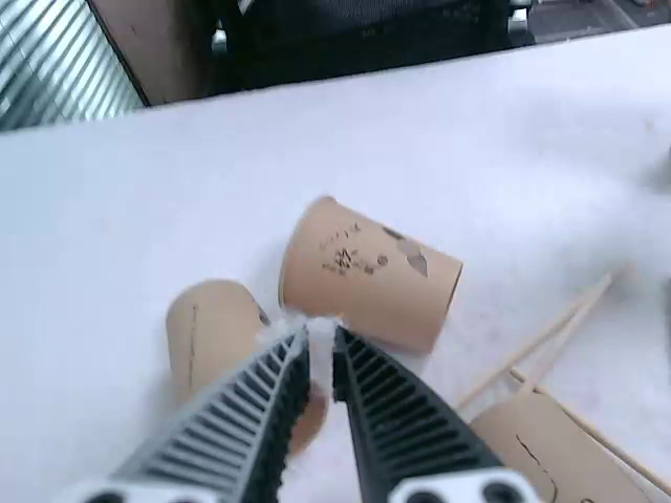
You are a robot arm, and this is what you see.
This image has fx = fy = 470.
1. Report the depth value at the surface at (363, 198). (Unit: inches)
~14.1in
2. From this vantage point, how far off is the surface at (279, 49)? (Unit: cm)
~75.9cm
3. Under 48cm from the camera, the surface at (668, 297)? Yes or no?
Yes
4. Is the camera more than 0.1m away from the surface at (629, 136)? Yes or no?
Yes
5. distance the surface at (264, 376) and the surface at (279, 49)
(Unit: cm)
~74.1cm
